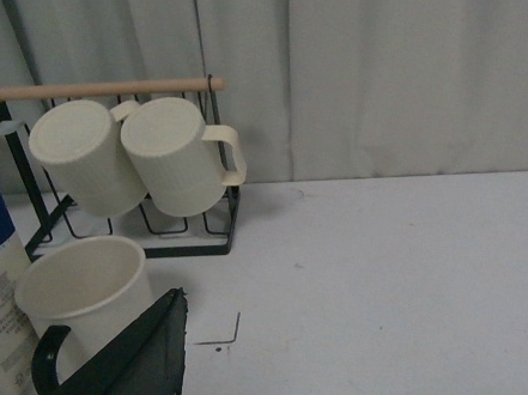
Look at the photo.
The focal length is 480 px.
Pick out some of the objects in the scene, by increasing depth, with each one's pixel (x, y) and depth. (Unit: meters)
1. white mug: [96, 286], 0.421 m
2. white mug: [77, 141], 0.426 m
3. white mug: [168, 140], 0.428 m

